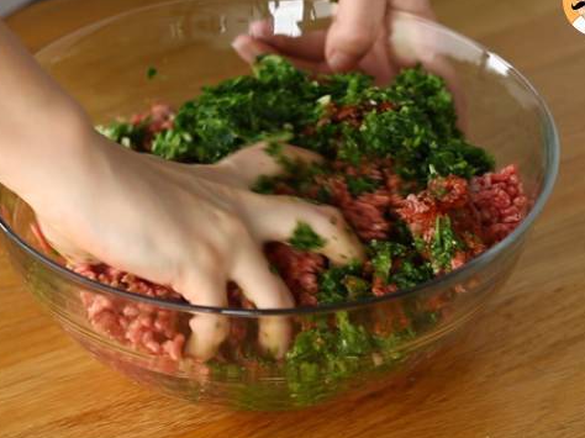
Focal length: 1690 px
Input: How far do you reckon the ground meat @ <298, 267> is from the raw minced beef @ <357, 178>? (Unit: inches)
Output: 2.7 inches or so.
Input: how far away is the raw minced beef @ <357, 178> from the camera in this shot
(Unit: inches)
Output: Approximately 30.7 inches.
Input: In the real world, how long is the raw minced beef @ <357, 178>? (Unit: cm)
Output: around 20.9 centimeters
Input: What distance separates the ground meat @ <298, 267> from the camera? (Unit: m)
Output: Roughly 0.733 meters from the viewpoint.
